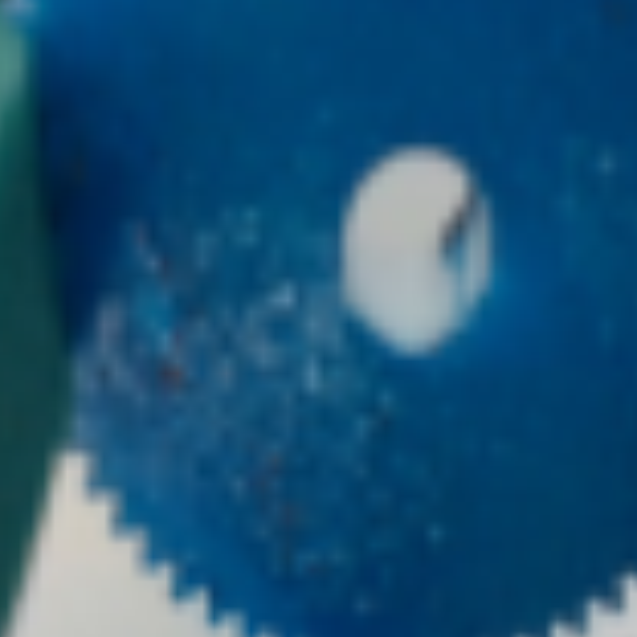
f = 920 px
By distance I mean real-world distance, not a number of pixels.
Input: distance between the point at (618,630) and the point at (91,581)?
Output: 21.6 centimetres
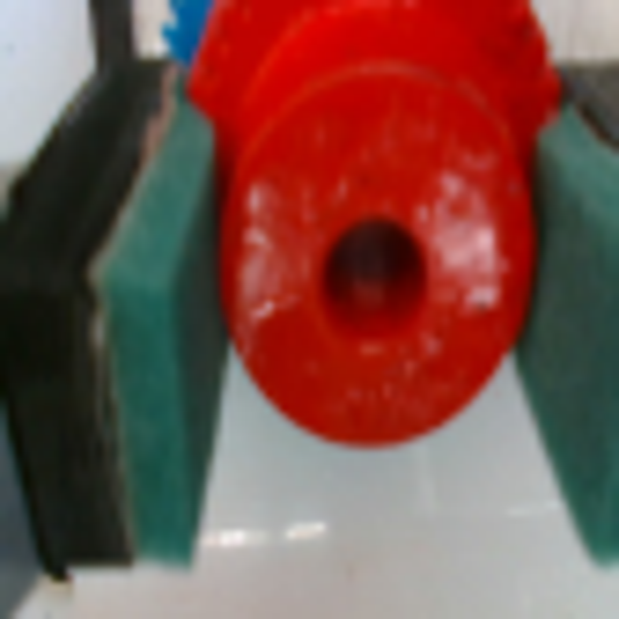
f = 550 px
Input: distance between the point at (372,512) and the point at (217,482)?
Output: 12.2 centimetres
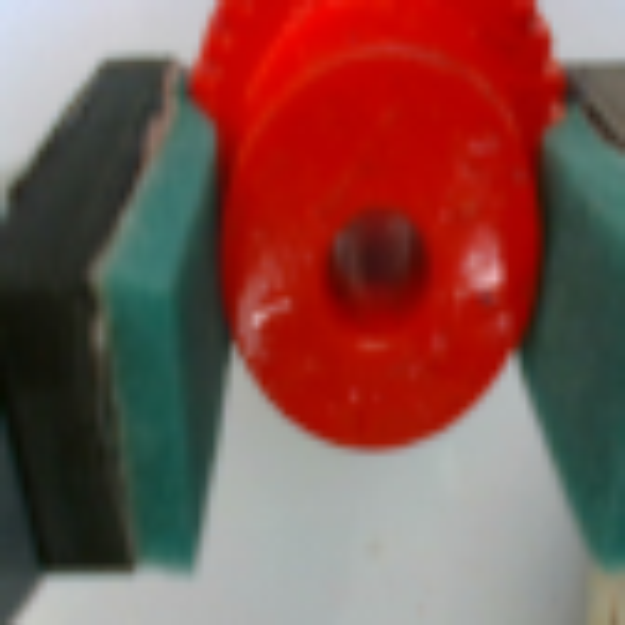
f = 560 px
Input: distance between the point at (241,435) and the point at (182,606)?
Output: 16.1 centimetres
